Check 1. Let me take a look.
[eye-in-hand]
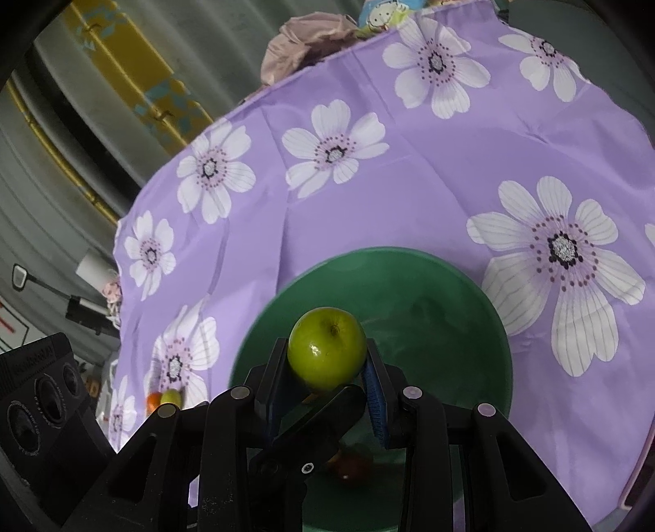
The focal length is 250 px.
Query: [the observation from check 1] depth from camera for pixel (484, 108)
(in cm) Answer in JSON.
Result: {"result_cm": 35.0}
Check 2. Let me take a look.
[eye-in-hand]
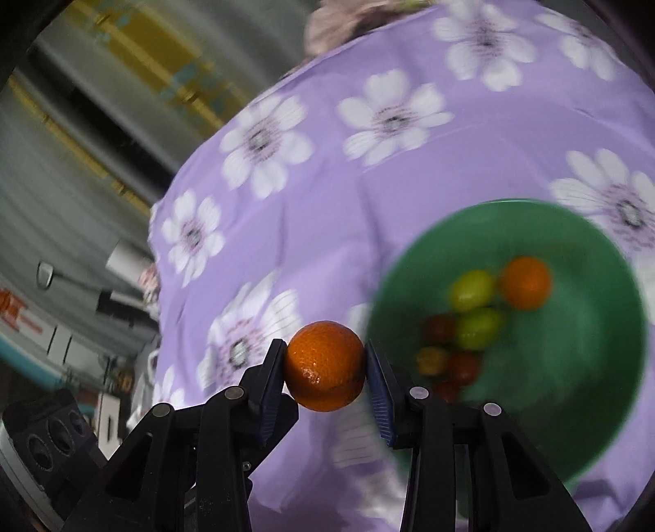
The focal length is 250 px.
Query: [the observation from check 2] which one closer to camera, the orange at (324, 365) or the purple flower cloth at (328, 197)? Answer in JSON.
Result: {"result": "orange"}
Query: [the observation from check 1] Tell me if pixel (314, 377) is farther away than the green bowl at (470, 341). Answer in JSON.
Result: {"result": false}
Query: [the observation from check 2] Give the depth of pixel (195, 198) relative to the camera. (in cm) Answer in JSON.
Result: {"result_cm": 58.8}
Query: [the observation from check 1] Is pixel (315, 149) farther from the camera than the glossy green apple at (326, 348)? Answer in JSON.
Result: {"result": true}
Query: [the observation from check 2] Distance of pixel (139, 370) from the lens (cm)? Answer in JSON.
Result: {"result_cm": 170.8}
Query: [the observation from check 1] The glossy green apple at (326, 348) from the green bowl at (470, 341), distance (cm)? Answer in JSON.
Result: {"result_cm": 13.0}
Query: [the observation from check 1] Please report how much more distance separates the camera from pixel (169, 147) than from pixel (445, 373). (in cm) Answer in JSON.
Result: {"result_cm": 63.8}
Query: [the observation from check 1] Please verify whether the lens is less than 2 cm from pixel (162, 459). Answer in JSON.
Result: {"result": false}
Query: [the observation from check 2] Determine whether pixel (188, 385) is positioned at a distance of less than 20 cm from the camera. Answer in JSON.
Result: {"result": false}
